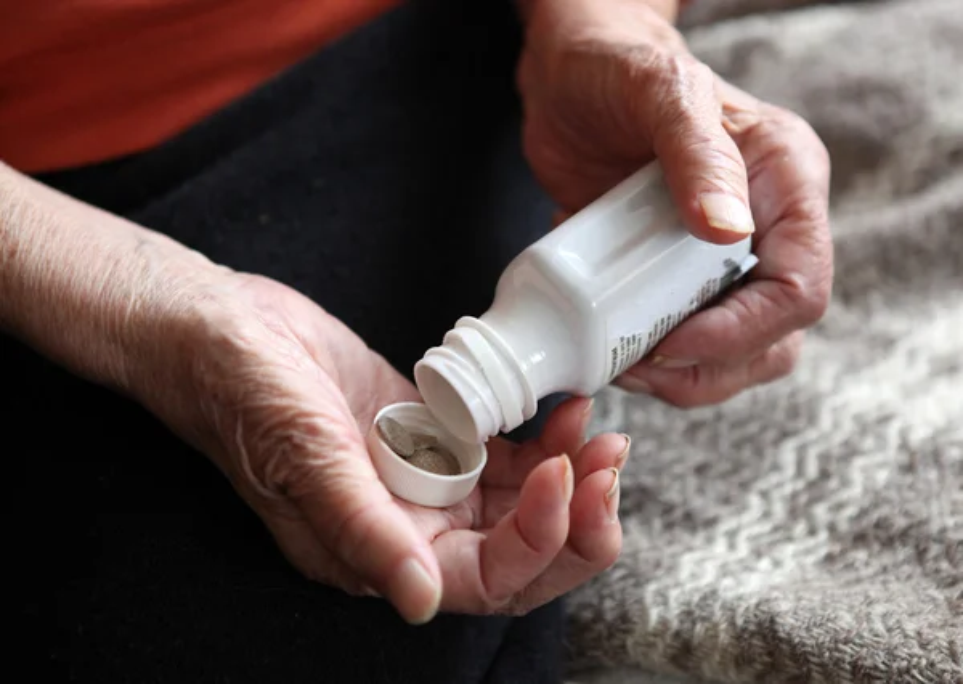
the white pill bottle - width: 4.5 cm.
the bottle cap overall length: 3.5 cm.
